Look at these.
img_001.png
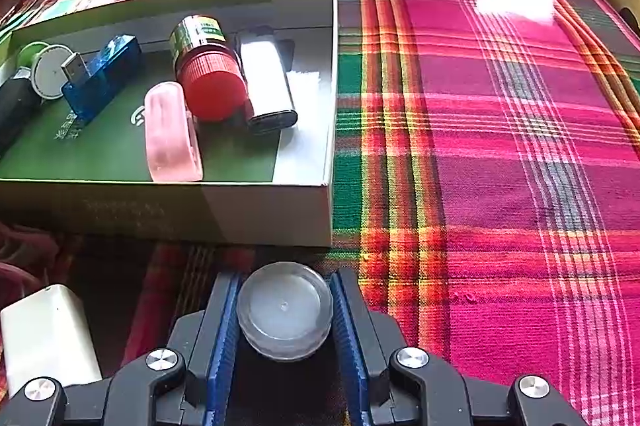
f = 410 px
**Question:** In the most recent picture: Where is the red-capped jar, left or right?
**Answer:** left

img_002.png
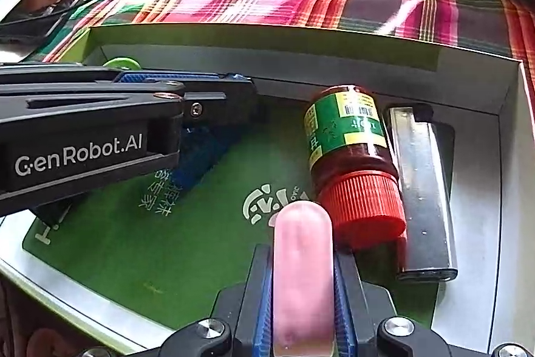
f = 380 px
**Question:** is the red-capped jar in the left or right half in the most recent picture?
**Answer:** right

